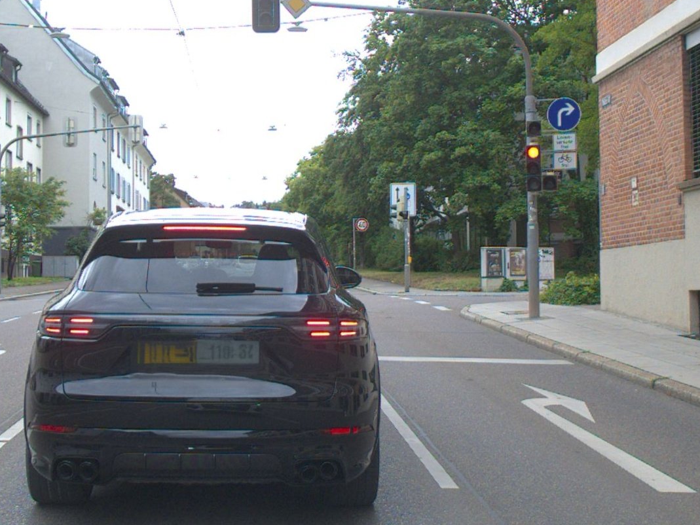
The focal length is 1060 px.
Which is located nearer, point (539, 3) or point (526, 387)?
point (526, 387)

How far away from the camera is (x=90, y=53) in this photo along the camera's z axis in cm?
6895

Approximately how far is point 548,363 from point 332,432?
8935mm

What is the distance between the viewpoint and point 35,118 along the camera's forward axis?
64180 mm

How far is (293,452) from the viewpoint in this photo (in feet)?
17.3

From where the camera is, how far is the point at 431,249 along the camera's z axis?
6150 cm

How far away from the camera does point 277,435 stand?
5254 millimetres

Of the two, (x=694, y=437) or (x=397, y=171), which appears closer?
(x=694, y=437)

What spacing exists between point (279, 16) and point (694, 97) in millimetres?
7250

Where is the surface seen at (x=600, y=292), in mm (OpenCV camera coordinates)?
(5366, 615, 23111)

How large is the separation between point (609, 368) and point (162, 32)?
1789cm

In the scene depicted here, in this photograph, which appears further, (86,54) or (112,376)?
(86,54)

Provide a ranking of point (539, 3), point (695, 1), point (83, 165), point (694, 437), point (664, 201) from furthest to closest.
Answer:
point (83, 165)
point (539, 3)
point (664, 201)
point (695, 1)
point (694, 437)

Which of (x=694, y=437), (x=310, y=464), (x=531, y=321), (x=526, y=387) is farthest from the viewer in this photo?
(x=531, y=321)

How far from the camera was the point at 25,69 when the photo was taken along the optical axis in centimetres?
6691

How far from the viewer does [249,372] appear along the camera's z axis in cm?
526

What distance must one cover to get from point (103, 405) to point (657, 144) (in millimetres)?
14048

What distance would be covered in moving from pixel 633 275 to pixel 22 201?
39.3m

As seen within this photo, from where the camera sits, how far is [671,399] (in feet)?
35.7

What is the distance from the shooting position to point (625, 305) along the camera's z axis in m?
19.2

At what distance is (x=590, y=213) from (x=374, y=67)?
11180 millimetres

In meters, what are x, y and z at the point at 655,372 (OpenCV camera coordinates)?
(3.39, 1.17, 12.05)

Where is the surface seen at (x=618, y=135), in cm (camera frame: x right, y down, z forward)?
(484, -220, 1939)
